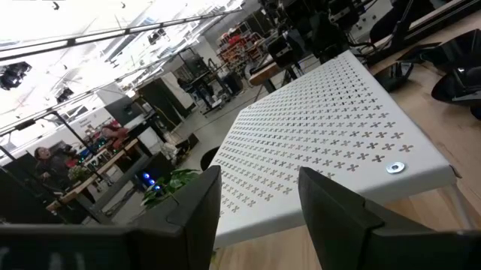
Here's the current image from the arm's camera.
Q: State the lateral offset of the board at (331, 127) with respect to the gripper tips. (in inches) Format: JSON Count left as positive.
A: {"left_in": -3.1}
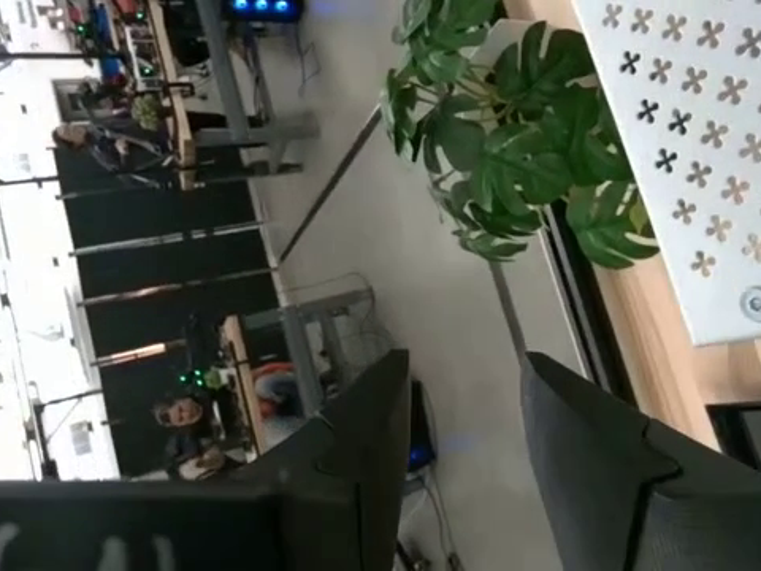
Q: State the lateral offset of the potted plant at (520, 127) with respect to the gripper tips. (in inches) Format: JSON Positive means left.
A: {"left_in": -1.6}
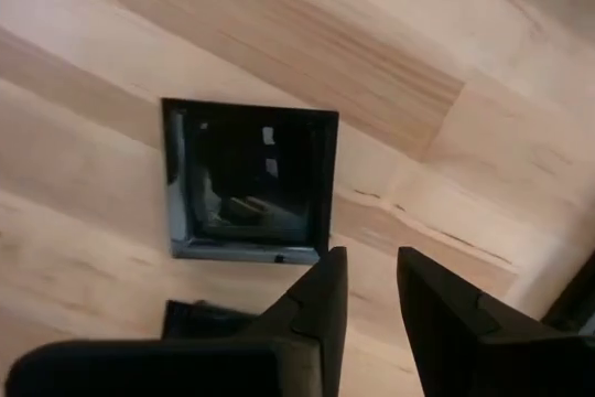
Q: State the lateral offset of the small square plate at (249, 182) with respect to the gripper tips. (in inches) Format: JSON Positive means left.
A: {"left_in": 1.9}
